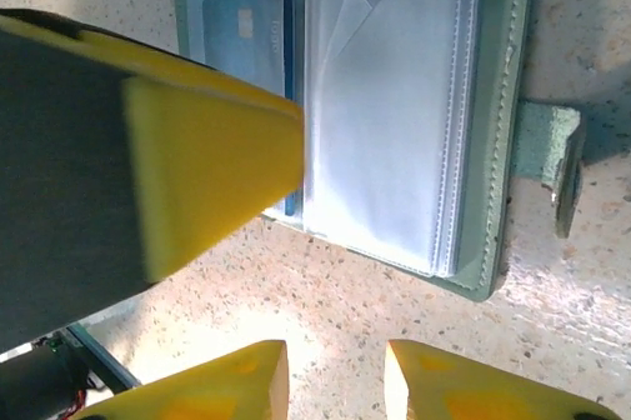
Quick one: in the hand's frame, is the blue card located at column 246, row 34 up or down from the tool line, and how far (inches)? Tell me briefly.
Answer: Go 1.5 inches up.
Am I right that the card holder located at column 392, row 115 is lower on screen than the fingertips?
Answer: No.
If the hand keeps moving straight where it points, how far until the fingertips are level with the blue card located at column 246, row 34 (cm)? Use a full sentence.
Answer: The blue card located at column 246, row 34 lies ahead of the gripper tips, along the gripper axis, by 13.1 centimeters.
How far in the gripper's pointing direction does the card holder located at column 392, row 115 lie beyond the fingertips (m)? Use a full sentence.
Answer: Counting only the direction the gripper points, the card holder located at column 392, row 115 is ahead of the jaw tips by 0.083 meters.
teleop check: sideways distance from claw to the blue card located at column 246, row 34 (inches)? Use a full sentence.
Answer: The lateral offset of the blue card located at column 246, row 34 from the gripper fingertips is 1.4 inches to the left.
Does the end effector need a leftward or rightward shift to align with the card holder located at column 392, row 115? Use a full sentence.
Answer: Relative to the gripper, the card holder located at column 392, row 115 is on the right.
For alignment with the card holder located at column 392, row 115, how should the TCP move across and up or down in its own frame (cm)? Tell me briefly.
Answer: You'd move 1.9 centimeters to the right and 2.2 centimeters up.
